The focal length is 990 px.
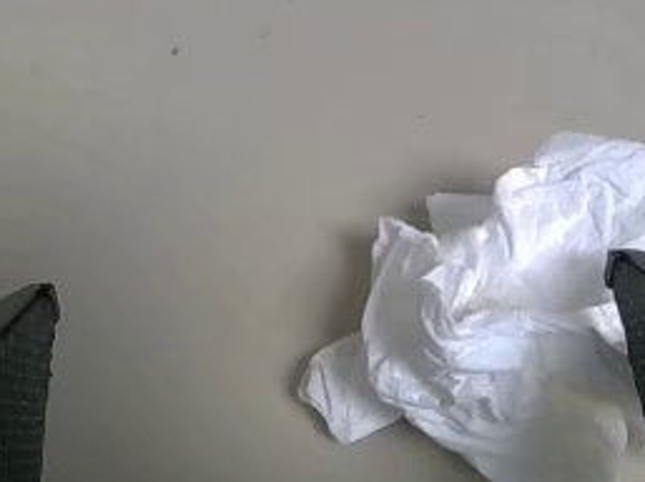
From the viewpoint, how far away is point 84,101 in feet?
0.522

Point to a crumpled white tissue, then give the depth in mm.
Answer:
(525, 320), 127 mm

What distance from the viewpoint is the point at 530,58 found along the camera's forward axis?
0.167 m

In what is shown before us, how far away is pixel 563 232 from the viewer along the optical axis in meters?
0.129

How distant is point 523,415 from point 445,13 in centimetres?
7.7

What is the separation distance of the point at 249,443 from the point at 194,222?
3.6cm

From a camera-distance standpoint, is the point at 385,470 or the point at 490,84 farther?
the point at 490,84

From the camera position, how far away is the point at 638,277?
119 mm

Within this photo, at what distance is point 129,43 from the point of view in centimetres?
16.6

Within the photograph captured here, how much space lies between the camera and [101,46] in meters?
0.166

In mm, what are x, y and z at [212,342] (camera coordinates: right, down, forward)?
(-15, 14, 136)

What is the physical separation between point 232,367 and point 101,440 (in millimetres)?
20

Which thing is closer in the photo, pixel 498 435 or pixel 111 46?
pixel 498 435

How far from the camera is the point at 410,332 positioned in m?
0.127

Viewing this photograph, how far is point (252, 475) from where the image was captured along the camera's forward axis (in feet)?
0.412

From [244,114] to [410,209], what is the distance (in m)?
0.031

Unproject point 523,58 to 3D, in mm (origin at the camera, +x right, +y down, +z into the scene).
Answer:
(33, -30, 167)
